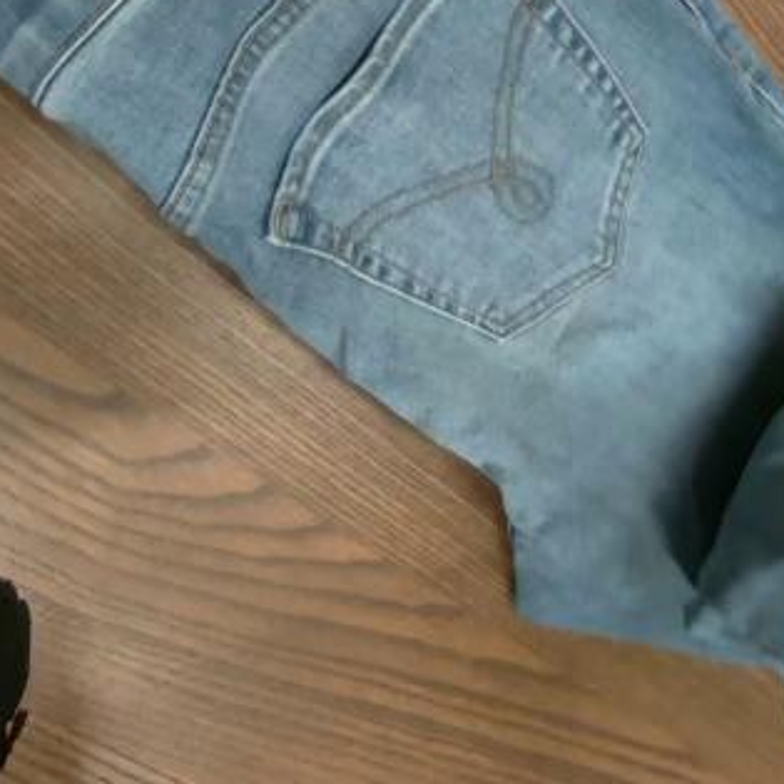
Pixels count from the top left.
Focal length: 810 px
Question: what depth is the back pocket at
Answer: 327 mm

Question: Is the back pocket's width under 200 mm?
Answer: yes

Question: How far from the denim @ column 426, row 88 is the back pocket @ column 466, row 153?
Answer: 30 mm

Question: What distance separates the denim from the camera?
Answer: 316 mm

